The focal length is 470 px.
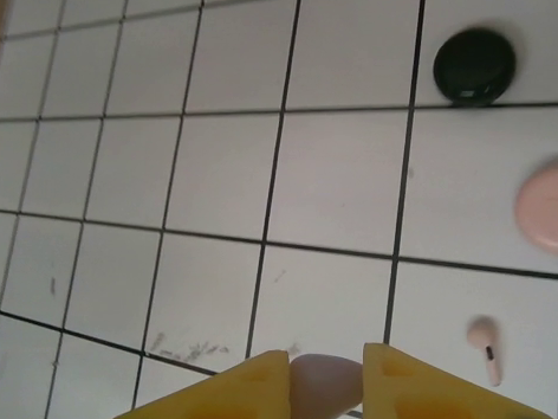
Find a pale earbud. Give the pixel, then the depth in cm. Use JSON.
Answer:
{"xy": [328, 391], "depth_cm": 8.7}

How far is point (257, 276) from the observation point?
345 millimetres

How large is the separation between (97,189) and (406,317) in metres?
0.307

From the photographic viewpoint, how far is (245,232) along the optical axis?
35.6 cm

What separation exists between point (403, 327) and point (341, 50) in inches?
7.88

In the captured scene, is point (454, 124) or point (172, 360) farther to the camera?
point (172, 360)

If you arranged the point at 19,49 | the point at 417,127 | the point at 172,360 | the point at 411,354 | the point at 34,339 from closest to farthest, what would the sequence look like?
1. the point at 411,354
2. the point at 417,127
3. the point at 172,360
4. the point at 34,339
5. the point at 19,49

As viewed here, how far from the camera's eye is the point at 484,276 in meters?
0.266

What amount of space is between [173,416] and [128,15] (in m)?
0.473

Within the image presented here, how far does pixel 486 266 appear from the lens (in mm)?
267

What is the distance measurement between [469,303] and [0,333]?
1.468 ft

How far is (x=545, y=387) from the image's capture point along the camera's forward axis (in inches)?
9.51

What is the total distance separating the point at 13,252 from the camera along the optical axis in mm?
495

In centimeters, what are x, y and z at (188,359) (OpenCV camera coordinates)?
(-6.8, 11.4, 36.4)

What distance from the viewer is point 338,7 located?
1.135 ft

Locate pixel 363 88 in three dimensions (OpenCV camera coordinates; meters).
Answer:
(0.060, -0.086, 0.325)

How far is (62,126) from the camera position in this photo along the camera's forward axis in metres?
0.489

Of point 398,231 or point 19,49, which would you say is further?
point 19,49
